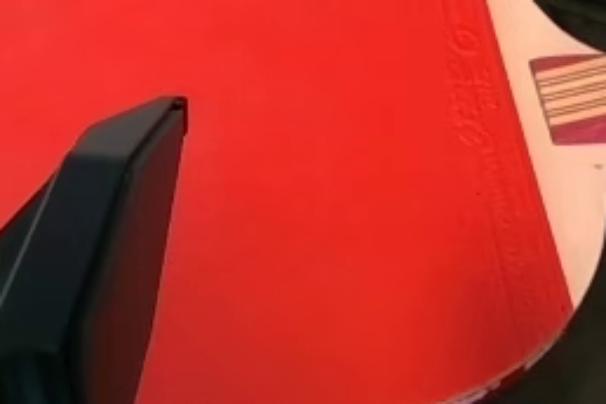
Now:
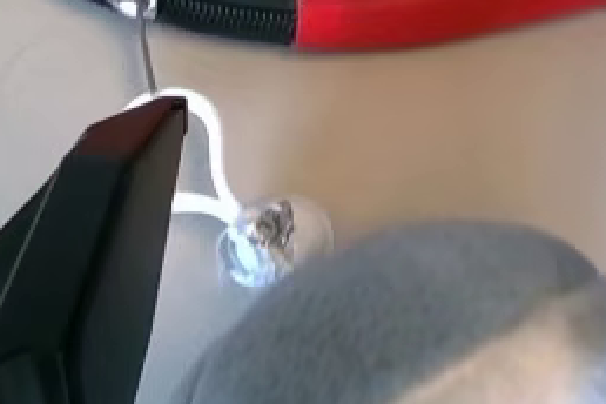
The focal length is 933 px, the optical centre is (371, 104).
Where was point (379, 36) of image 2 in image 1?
out of view
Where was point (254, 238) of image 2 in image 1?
out of view
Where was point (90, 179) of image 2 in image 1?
on the gripper
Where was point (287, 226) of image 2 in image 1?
out of view
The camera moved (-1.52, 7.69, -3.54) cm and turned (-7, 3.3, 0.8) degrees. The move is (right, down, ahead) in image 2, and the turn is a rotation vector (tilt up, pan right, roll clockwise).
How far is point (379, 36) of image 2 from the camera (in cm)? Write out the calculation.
In image 1: out of view, so can't triangulate
Depth: about 22.2 cm
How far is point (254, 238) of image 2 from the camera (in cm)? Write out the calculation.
In image 1: out of view, so can't triangulate
Depth: about 20.3 cm
